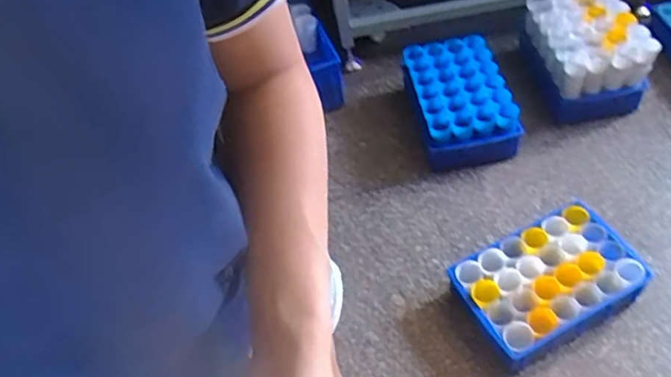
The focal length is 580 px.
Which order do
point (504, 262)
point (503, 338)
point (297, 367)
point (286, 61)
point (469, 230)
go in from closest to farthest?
point (297, 367)
point (286, 61)
point (503, 338)
point (504, 262)
point (469, 230)

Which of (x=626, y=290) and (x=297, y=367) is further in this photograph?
(x=626, y=290)

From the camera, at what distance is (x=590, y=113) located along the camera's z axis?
5.147ft

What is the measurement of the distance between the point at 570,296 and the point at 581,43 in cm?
70.5

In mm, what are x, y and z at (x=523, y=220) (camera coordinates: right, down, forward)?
(479, 81, 1432)

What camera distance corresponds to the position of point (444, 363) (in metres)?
1.25

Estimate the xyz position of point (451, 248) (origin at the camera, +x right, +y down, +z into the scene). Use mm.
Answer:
(294, 150, 1435)

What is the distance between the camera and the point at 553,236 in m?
1.29

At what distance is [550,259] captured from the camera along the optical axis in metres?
1.27

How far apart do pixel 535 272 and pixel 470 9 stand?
995mm

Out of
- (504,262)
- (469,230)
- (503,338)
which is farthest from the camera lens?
(469,230)

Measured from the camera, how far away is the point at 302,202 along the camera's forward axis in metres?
0.38

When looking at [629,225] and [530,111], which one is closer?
[629,225]

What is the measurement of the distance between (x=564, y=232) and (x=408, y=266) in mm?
384

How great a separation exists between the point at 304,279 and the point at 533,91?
1.47m

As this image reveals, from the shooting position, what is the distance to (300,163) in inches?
15.30

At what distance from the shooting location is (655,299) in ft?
4.09

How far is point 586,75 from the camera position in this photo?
1440 mm

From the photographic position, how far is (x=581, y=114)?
1579mm

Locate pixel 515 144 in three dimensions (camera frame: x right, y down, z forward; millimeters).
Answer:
(477, -117, 1505)

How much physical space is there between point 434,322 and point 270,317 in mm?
1022

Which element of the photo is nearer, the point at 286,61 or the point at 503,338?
the point at 286,61

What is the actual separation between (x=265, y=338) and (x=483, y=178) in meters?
1.30
